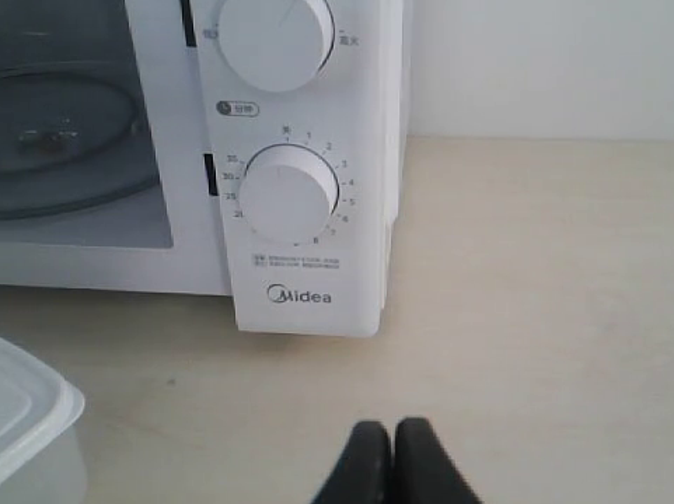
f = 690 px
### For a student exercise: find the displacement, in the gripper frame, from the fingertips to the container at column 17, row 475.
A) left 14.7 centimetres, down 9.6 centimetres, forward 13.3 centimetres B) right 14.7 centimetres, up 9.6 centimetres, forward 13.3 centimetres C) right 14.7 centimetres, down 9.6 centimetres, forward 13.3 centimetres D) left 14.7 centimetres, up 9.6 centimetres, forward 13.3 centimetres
A

